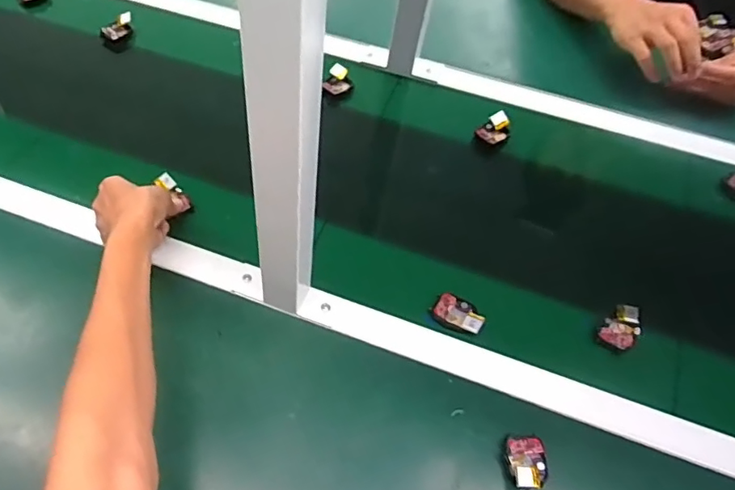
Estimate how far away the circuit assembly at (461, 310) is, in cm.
56.8
